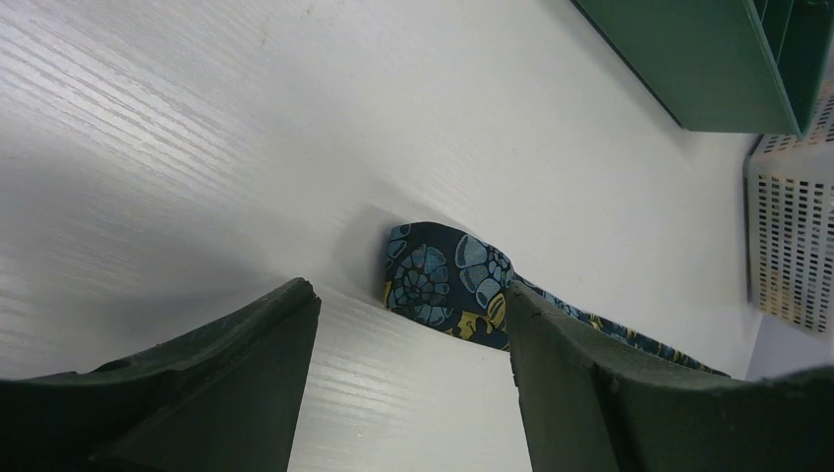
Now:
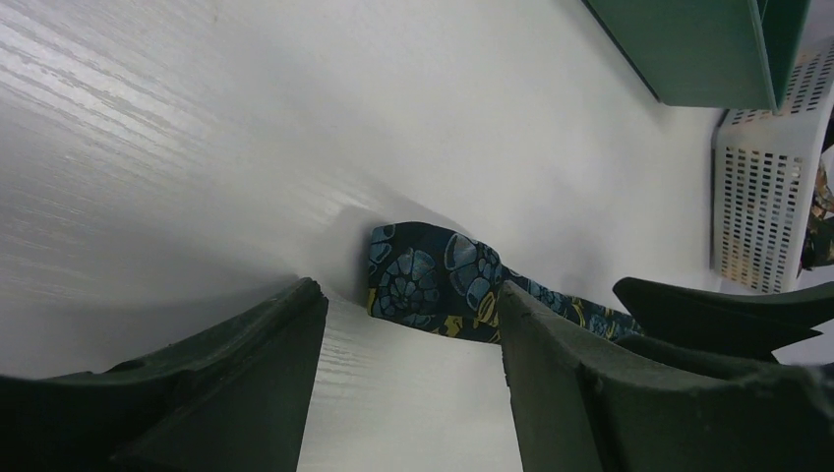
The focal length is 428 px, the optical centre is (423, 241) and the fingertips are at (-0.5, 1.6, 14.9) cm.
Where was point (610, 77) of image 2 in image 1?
[627, 101]
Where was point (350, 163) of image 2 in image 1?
[372, 169]
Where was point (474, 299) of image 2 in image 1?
[483, 297]
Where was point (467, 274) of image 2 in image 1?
[477, 274]
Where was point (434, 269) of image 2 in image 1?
[445, 265]
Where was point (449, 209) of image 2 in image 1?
[465, 216]
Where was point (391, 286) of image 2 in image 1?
[404, 278]
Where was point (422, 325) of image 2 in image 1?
[436, 324]
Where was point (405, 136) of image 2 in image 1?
[423, 146]
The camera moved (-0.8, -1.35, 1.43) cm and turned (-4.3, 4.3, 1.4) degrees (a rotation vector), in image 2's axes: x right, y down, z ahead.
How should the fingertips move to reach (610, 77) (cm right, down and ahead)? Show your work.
In image 1: (627, 101)
Lens distortion: small
With the camera's turn undone = (627, 101) rotated by (4.3, -4.3, -1.4) degrees = (590, 65)
Parallax in x = 590 − 610 = -20 px
Pixels from centre = 590 − 423 = 167 px
Depth = (focal length × move right − pixels from centre × move ahead) ÷ parallax = (428 × (-0.8) − 167 × 1.43) ÷ (-20) = (-342.4 − 238.81) ÷ (-20) = -581.21 ÷ (-20) = 29.1 cm
Right of the camera ≈ 12.9 cm
Down from the camera ≈ -11.3 cm
From the fingertips = (right, down, depth) − fingertips = (12.9, -11.3, 29.1) − (-0.5, 1.6, 14.9) = (13.4, -12.9, 14.2) cm
If I closed now, would that point be between the fingertips? no
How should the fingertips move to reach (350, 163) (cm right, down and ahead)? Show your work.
In image 1: (372, 169)
Lens distortion: small
With the camera's turn undone = (372, 169) rotated by (4.3, -4.3, -1.4) degrees = (336, 136)
Parallax in y = 136 − 163 = -27 px
Pixels from centre = 136 − 241 = -105 px
Depth = (focal length × move down − pixels from centre × move ahead) ÷ parallax = (428 × (-1.35) − (-105) × 1.43) ÷ (-27) = (-577.8 − (-150.15)) ÷ (-27) = -427.65 ÷ (-27) = 15.8 cm
Right of the camera = (x − centre x) × depth ÷ focal length = (350 − 423) × 15.8 ÷ 428 = -2.7 cm
Down from the camera = (y − centre y) × depth ÷ focal length = (163 − 241) × 15.8 ÷ 428 = -2.9 cm
From the fingertips = (right, down, depth) − fingertips = (-2.7, -2.9, 15.8) − (-0.5, 1.6, 14.9) = (-2.2, -4.5, 0.9) cm
If I closed now, would that point be between the fingertips? no
